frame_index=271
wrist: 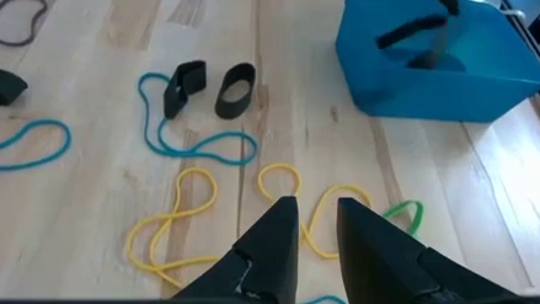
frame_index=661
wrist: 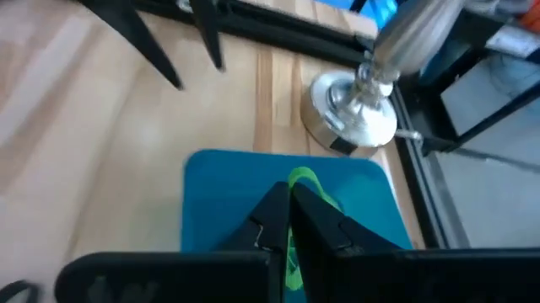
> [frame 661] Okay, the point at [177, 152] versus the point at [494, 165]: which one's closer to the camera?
The point at [177, 152].
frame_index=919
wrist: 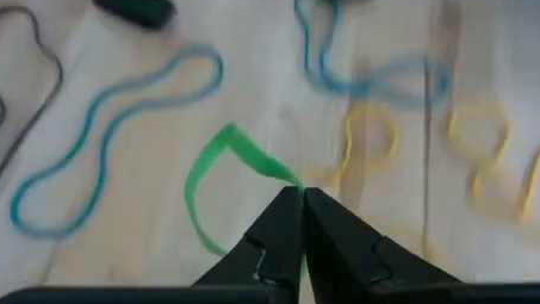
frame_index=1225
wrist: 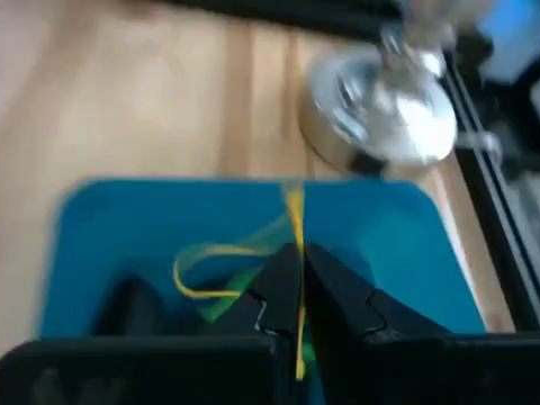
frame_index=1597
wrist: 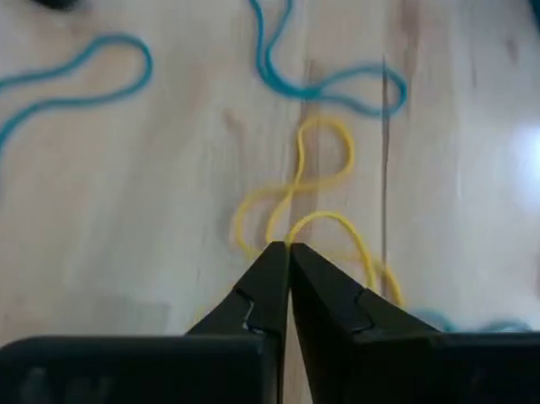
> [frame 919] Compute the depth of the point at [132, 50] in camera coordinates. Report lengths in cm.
About 24.0 centimeters.
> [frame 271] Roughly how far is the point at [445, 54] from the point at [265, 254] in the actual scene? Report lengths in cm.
About 46.2 centimeters.
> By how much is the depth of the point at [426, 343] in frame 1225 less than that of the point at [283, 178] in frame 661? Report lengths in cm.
22.1 centimeters.
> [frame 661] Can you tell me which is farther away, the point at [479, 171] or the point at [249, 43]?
The point at [479, 171].
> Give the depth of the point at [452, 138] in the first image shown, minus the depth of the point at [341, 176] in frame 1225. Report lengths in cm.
10.1 centimeters.
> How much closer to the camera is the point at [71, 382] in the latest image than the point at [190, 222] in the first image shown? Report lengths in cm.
23.6 centimeters.
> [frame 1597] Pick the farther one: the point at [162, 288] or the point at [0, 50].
The point at [0, 50].
